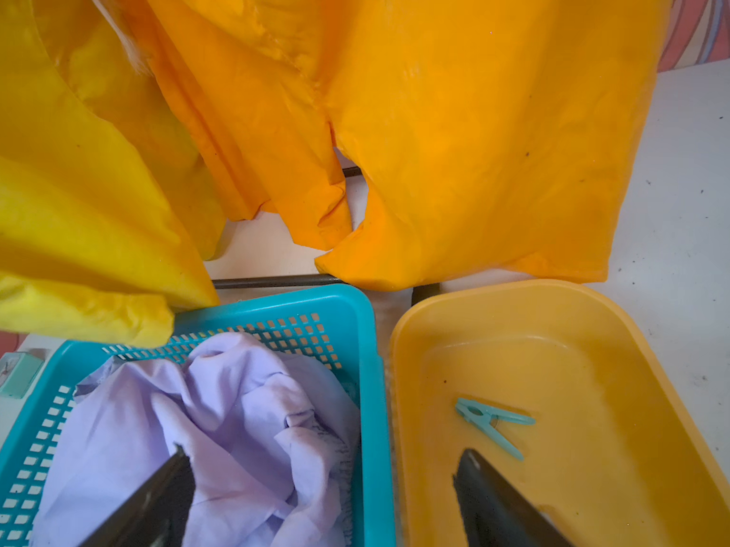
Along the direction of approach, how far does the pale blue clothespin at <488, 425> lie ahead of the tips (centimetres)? About 12.3 cm.
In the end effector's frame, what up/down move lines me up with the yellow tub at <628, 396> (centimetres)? Down 7.5 cm.
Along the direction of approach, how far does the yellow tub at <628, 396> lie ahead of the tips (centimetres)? About 10.5 cm.
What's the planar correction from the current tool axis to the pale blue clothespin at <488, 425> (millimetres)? Right 130 mm, down 122 mm.
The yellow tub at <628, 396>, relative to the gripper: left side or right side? Right.
